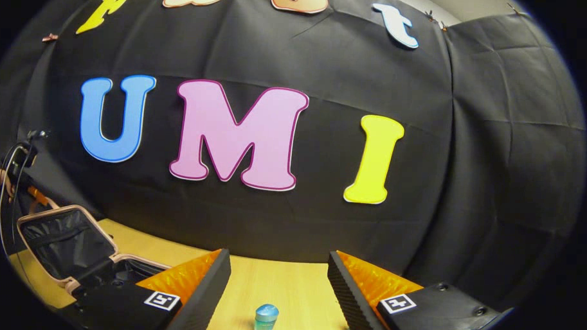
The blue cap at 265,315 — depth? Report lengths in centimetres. approximately 25.9 centimetres
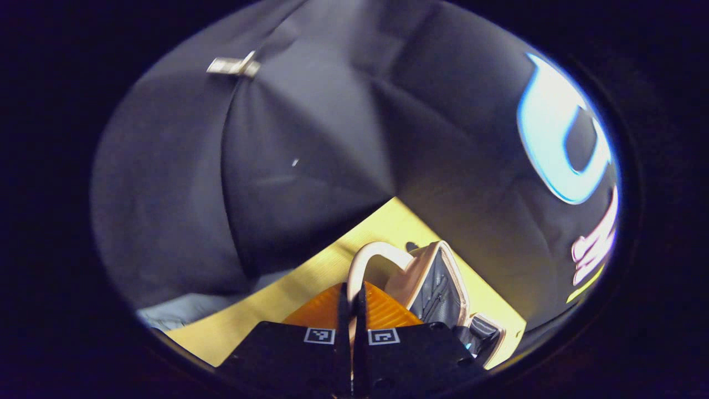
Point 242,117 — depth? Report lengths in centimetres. approximately 26.8 centimetres
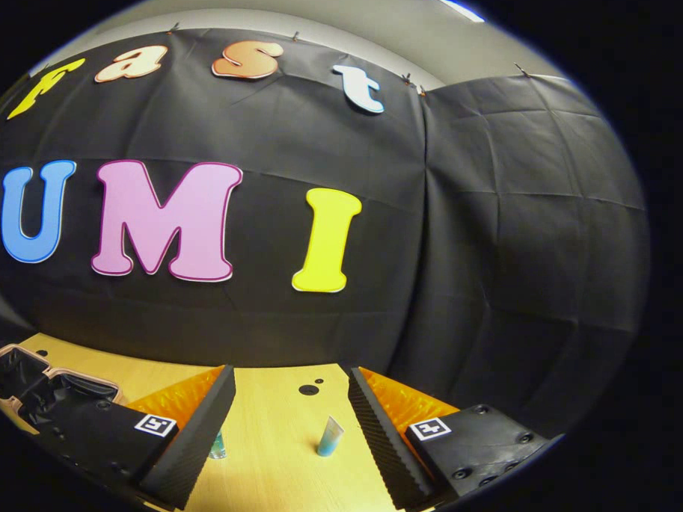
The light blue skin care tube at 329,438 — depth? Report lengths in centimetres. approximately 30.7 centimetres
